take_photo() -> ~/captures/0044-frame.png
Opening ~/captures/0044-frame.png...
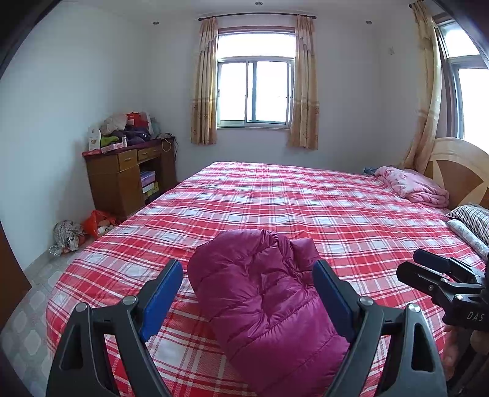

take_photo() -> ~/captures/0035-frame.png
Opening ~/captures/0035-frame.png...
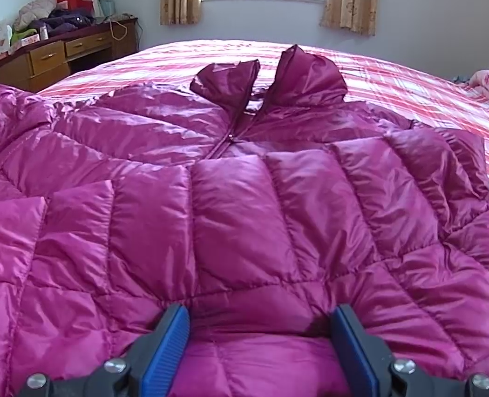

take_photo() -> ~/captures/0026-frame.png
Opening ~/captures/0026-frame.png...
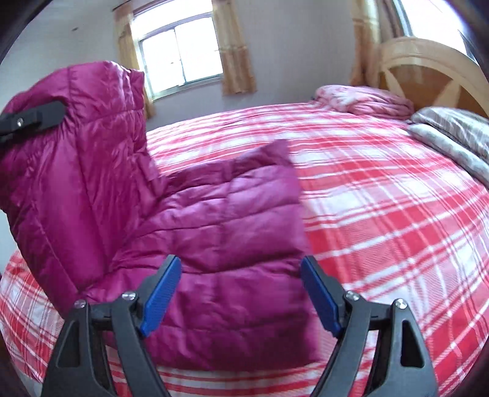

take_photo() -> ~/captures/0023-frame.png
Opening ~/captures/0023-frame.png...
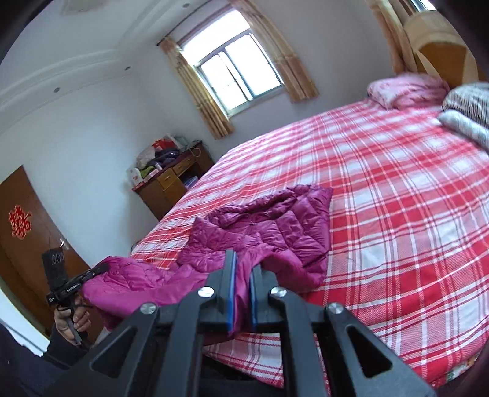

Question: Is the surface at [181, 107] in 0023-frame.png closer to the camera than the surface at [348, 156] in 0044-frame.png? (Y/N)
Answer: N

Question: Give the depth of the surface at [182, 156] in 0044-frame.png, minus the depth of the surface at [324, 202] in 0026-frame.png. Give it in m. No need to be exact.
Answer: 2.2

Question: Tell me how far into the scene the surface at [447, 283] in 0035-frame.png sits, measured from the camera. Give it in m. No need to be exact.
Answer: 0.1

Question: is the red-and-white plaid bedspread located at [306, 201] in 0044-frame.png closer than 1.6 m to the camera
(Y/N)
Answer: Y

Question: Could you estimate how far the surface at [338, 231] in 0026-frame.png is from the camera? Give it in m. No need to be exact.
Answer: 0.2

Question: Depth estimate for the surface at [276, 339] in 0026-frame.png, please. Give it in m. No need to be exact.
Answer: 0.1

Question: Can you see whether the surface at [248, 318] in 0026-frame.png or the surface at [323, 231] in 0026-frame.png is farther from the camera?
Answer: surface at [323, 231] in 0026-frame.png

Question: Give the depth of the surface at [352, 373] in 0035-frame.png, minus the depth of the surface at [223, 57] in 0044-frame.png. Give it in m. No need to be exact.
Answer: -1.8

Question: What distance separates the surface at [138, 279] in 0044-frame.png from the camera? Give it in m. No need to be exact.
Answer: 0.3

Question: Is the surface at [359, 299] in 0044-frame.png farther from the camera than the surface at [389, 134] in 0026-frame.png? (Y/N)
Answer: N

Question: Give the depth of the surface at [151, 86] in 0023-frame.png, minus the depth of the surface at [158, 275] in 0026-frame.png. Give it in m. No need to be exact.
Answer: 2.4

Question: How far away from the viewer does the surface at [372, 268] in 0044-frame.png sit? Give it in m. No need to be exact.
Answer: 0.4

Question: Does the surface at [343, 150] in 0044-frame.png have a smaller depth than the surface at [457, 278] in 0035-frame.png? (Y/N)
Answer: N

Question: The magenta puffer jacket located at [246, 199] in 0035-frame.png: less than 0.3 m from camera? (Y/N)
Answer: Y

